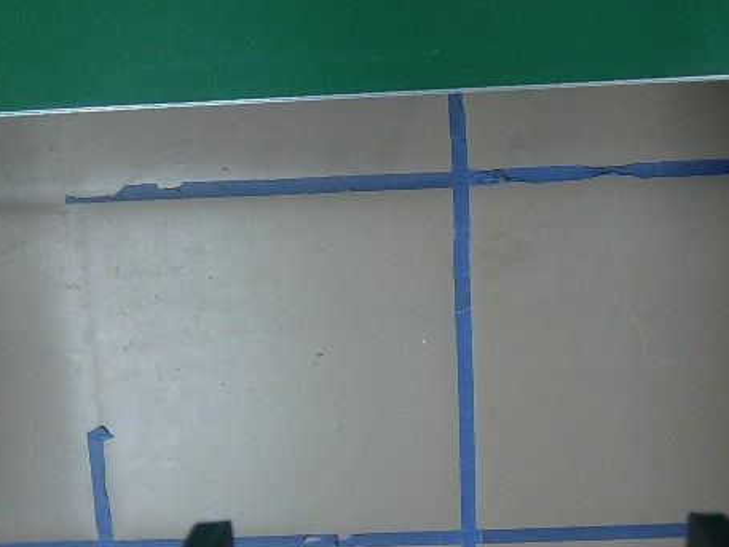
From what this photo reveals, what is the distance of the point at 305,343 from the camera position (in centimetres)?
48.1

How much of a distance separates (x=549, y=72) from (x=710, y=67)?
0.273 feet

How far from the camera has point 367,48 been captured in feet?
1.252

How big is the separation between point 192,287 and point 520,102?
0.782 ft

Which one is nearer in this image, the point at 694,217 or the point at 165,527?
the point at 694,217

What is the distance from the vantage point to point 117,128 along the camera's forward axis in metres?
0.468

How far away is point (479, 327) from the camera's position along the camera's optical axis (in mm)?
472

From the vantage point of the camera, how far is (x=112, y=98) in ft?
1.291

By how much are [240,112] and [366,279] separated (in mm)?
131

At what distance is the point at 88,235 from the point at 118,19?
14.9 cm

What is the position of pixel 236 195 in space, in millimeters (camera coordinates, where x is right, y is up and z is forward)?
(-80, 49, 469)

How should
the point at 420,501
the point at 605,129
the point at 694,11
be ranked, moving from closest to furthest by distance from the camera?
1. the point at 694,11
2. the point at 605,129
3. the point at 420,501

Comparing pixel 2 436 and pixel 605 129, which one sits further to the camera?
pixel 2 436

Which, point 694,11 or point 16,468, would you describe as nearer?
point 694,11

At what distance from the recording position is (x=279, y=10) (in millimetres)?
382

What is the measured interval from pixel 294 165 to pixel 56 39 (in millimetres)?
148

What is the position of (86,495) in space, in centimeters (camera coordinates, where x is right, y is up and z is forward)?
(-18.6, -14.9, 50.7)

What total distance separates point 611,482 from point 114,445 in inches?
13.03

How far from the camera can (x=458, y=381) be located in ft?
1.571

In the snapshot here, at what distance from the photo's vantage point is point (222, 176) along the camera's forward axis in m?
0.468

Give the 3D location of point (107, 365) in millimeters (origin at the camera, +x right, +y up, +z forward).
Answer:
(-167, -60, 492)

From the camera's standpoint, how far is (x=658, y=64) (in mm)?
373

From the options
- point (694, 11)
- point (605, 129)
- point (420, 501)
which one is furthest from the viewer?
point (420, 501)
